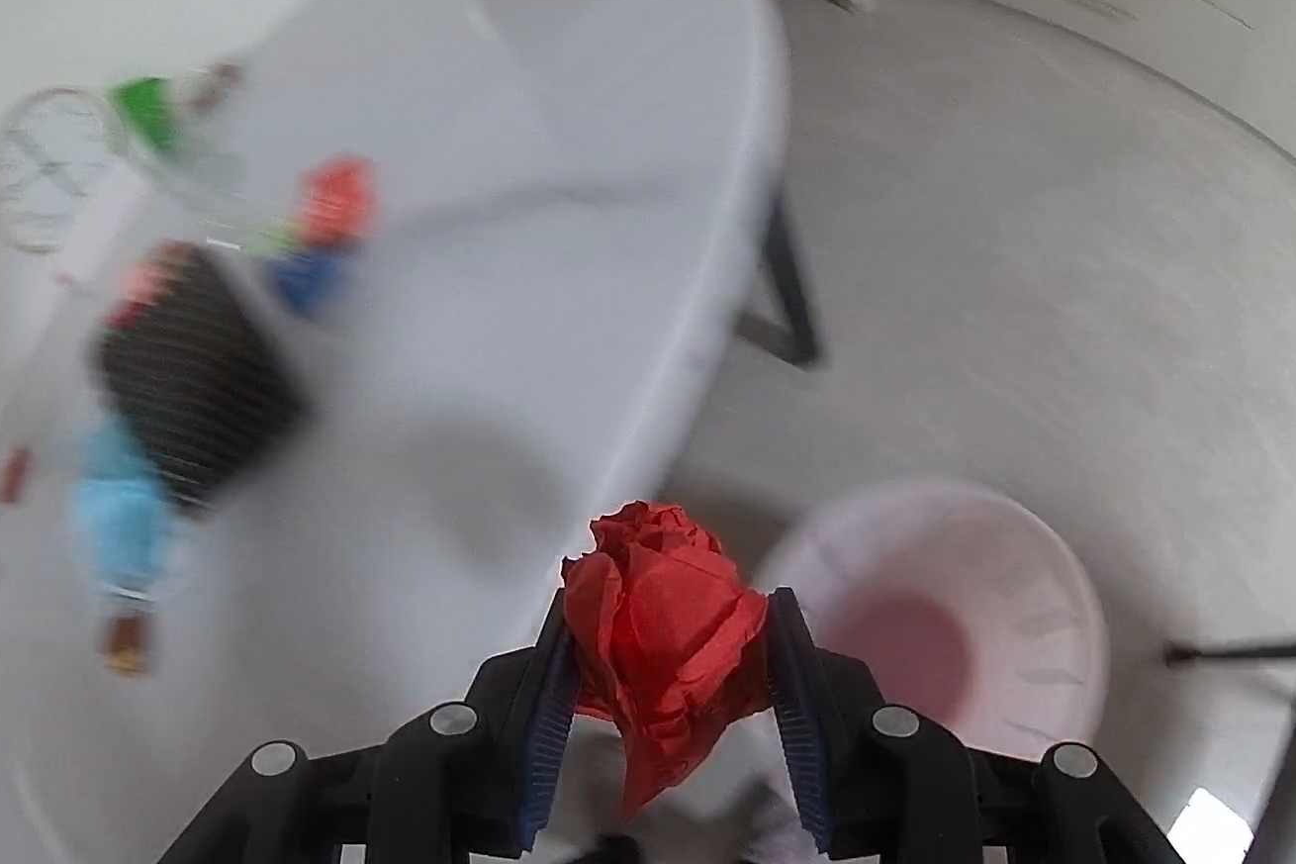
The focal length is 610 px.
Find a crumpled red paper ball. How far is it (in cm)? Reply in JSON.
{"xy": [670, 616], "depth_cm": 10.6}
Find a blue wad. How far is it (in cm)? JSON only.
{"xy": [314, 279], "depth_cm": 28.7}
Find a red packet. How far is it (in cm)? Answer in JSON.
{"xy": [338, 200], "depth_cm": 30.5}
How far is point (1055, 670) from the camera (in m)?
0.375
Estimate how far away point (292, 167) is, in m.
0.385
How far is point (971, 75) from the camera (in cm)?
122.1
